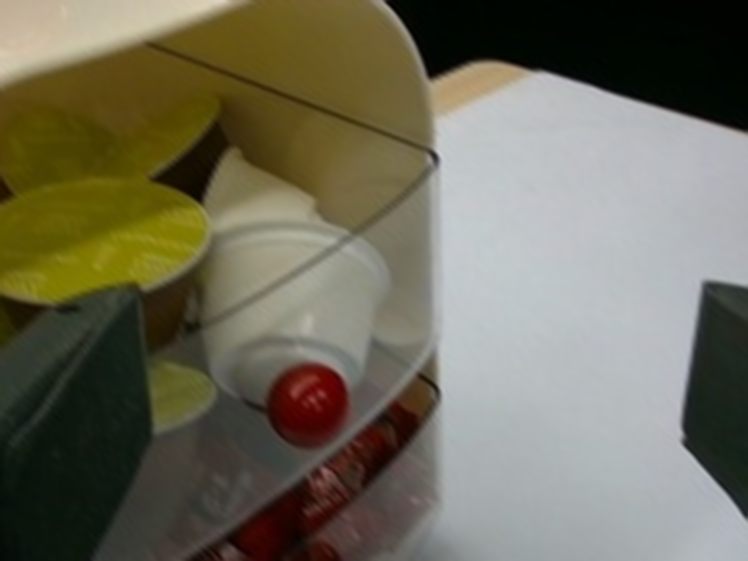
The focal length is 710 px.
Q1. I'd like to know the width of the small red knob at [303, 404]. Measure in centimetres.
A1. About 1.6 cm.

